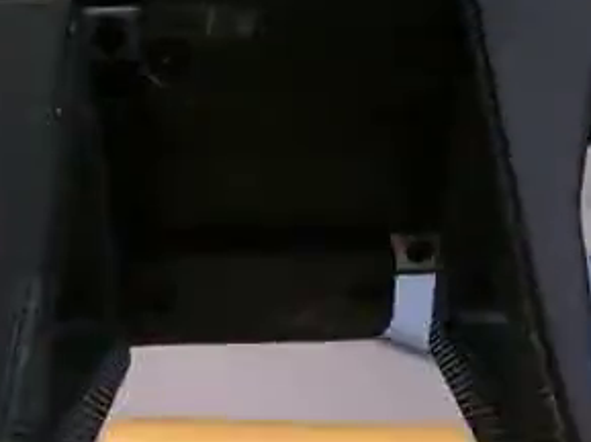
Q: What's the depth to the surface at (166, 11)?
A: 128 mm
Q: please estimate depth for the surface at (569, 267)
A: 89 mm
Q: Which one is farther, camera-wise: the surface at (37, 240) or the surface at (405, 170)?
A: The surface at (405, 170)
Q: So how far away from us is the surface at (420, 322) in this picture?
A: 584 mm
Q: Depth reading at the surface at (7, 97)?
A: 106 mm
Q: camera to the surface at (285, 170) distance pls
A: 143 mm
